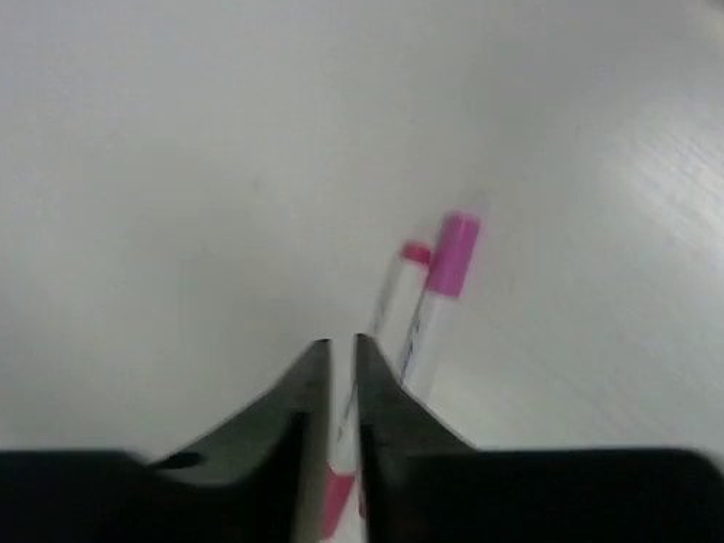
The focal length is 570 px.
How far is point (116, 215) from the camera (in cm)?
24.6
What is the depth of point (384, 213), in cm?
21.8
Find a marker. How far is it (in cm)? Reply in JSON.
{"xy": [429, 330], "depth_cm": 21.3}
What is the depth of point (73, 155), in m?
0.250
